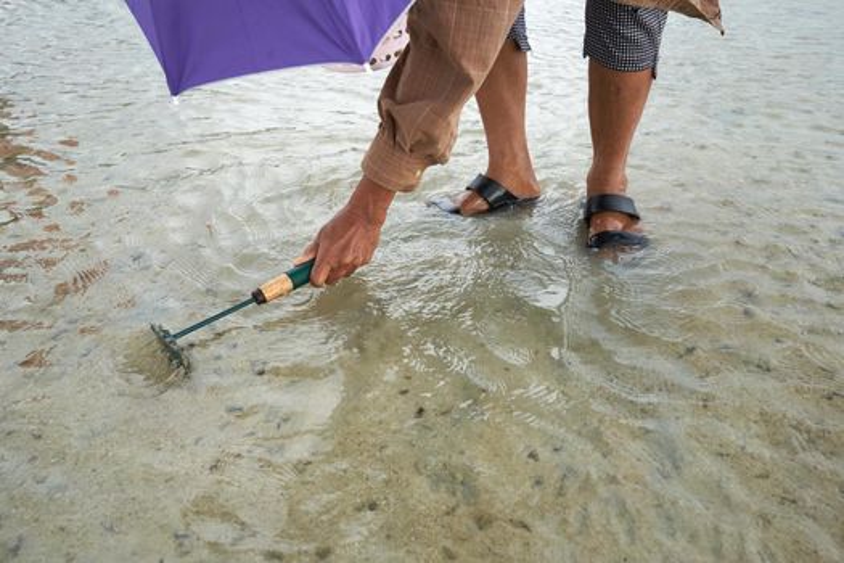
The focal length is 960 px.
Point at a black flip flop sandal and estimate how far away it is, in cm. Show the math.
Location: (486, 193)
Opposite edges: (430, 201), (537, 198)
Size in the image = sqrt((537 - 430)^2 + (201 - 198)^2) = 107 px
Physical size: about 24.0 cm
Distance from the camera = focal length * physical size / size in the image = 960 * 24.0 / 107 = 215.3 cm
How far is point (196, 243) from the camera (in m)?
2.029
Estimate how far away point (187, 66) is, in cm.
166.3
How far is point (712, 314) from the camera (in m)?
1.776
